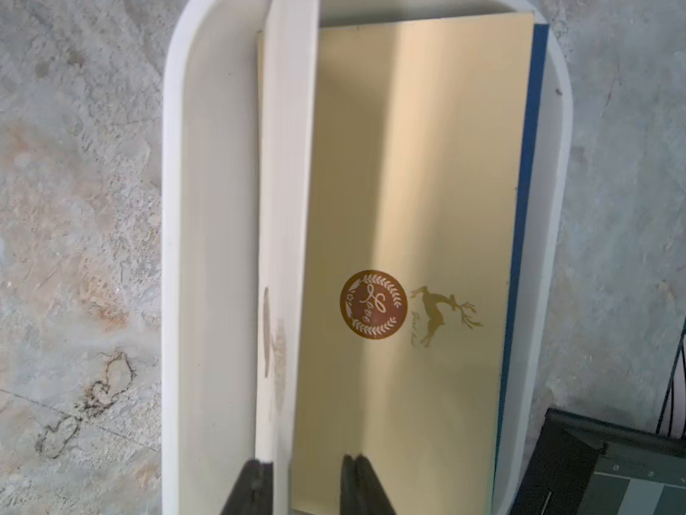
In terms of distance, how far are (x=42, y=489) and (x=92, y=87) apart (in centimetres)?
17.8

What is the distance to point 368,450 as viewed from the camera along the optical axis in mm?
165

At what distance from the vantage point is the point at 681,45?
0.963 ft

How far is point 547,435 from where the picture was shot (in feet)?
1.015

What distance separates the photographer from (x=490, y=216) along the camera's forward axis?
0.147 meters

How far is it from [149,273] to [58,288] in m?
0.039

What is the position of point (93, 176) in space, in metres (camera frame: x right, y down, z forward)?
(-0.109, -0.033, 0.166)

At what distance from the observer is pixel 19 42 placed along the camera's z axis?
145mm

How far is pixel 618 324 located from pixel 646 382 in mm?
71

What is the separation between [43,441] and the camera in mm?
181

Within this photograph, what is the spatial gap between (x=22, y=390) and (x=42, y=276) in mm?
51

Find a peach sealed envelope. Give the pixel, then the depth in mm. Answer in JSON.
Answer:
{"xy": [416, 169], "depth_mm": 147}

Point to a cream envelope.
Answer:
[291,137]

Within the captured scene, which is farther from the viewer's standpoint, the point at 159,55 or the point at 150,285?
the point at 150,285

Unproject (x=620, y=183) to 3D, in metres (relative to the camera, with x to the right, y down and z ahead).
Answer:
(0.186, -0.047, 0.299)

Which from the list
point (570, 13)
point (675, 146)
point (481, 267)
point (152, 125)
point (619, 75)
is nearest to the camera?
point (481, 267)

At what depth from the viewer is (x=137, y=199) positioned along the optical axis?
0.175m

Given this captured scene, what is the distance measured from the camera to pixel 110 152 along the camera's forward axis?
0.166m
